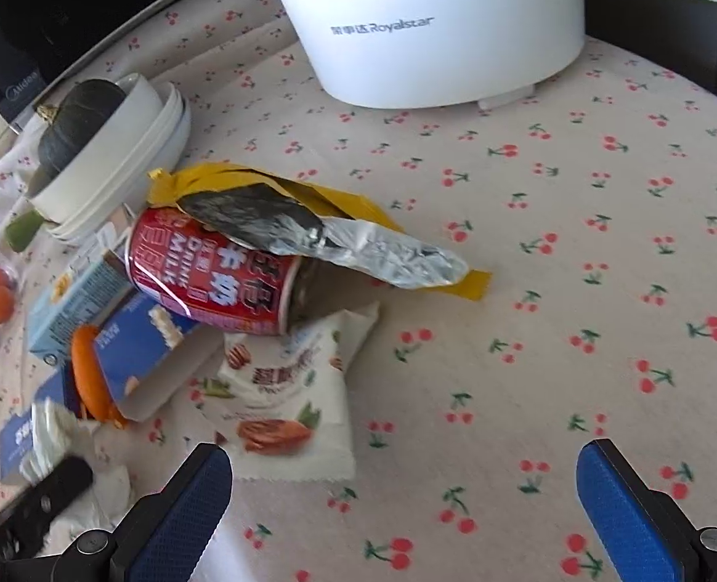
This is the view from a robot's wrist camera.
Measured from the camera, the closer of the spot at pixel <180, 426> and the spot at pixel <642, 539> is the spot at pixel <642, 539>.
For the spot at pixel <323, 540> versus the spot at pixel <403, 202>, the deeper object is the spot at pixel <403, 202>.
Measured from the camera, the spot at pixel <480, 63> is 23 cm away.
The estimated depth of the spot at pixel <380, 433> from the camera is 16 cm.
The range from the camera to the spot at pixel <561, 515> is 12 cm.
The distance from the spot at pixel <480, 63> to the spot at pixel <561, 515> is 24 cm.
